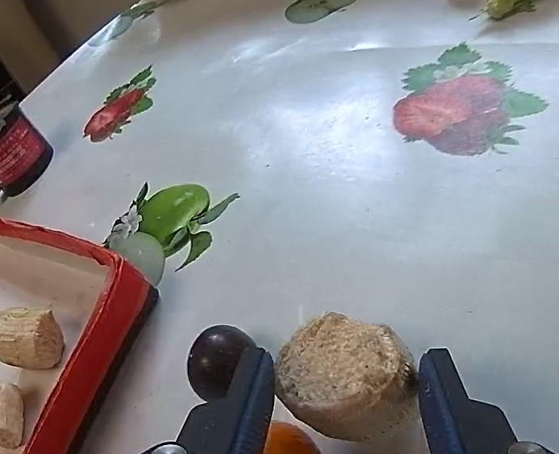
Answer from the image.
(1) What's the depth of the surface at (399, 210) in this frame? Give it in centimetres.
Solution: It's about 20 cm away.
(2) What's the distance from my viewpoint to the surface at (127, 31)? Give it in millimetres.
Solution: Somewhere near 497 mm.
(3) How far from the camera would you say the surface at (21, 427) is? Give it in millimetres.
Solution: Its depth is about 197 mm.
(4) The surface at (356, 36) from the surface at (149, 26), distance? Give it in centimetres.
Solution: Somewhere around 27 cm.
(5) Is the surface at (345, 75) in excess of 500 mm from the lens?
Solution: nope
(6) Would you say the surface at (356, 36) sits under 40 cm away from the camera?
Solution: yep
